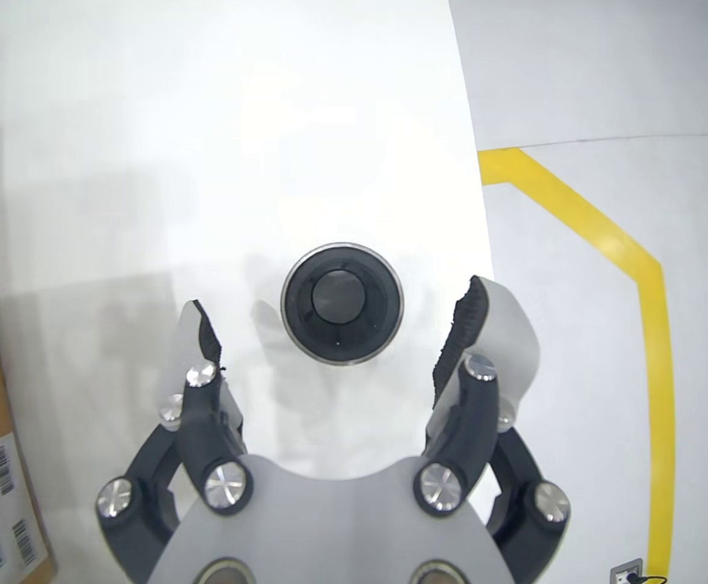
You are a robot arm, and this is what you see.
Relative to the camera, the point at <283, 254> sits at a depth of 7.2in.
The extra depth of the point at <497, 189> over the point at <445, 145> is 24.7in.
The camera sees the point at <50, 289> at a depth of 6.9in.
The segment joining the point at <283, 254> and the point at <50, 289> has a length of 6.4in.
